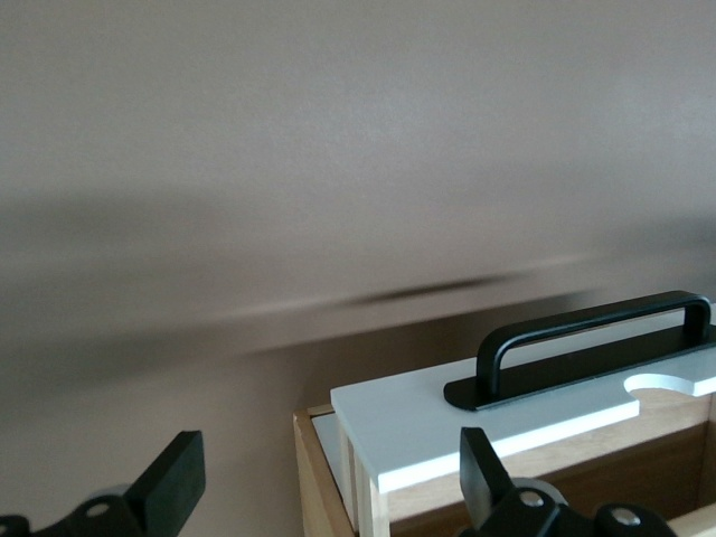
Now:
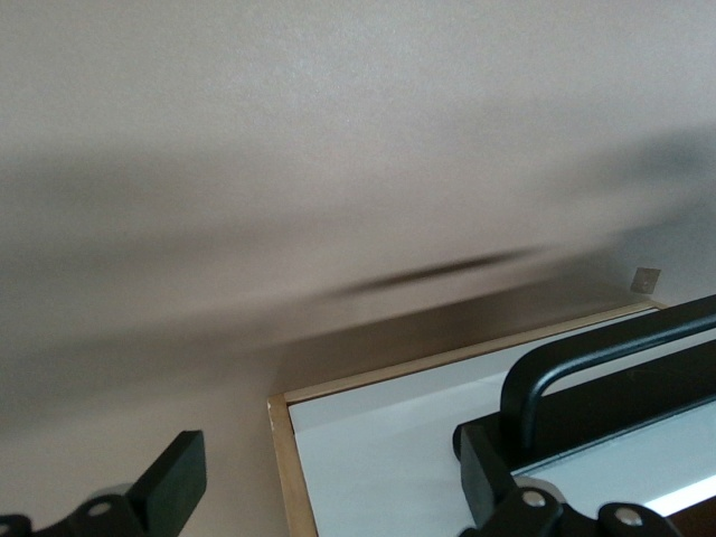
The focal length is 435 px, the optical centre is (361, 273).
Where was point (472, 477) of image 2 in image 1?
on the gripper
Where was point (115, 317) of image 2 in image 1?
[187, 338]
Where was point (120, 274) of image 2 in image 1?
[194, 306]
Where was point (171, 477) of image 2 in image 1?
on the gripper
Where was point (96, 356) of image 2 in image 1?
[168, 369]
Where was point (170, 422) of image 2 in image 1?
[217, 426]
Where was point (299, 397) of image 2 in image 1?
[319, 412]
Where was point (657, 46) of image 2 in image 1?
[598, 150]
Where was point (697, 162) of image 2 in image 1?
[635, 235]
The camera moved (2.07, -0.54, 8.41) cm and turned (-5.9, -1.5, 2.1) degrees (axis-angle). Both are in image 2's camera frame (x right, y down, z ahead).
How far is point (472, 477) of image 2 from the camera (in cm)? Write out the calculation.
Same point in image 1: it moves with the camera, so can't triangulate
Estimated depth ≈ 13.2 cm
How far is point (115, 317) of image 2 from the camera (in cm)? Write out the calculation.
Same point in image 1: (187, 338)
Lens distortion: small
Without the rotation = (187, 338) rotated by (5.9, 1.5, -2.1) degrees = (203, 298)
Disparity in x = 203 - 115 = 88 px
Pixels from centre = 203 - 361 = -158 px
Depth = (focal length × move right - pixels from centre × move ahead) / disparity = (435 × 2.07 - (-158) × 8.41) / 88 = (900.45 - (-1328.78)) / 88 = 2229.23 / 88 = 25.3 cm
